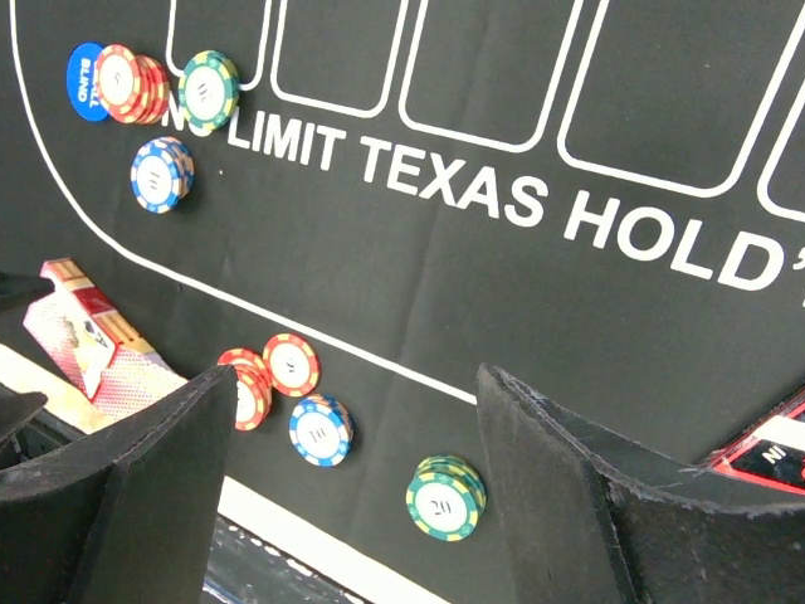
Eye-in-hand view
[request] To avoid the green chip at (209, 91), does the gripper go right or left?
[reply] right
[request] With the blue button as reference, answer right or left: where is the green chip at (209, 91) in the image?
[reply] right
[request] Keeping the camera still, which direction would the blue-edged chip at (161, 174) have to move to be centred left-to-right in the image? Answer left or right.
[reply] right
